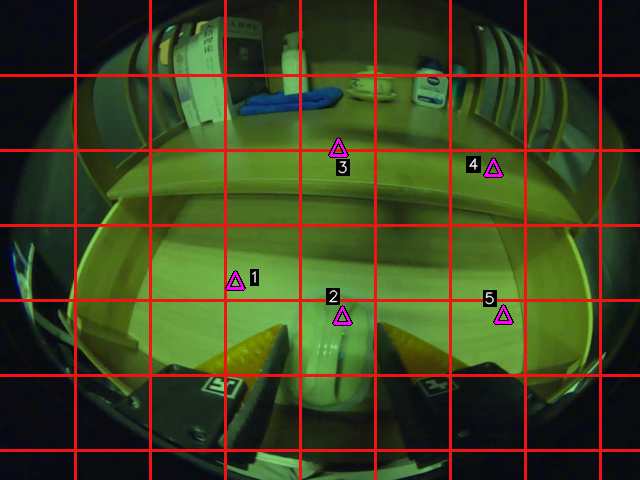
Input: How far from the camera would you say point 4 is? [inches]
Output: 6
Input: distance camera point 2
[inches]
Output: 5
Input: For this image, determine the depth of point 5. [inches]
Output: 6
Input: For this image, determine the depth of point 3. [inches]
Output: 6
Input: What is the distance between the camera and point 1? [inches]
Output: 8
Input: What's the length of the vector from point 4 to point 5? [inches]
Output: 7
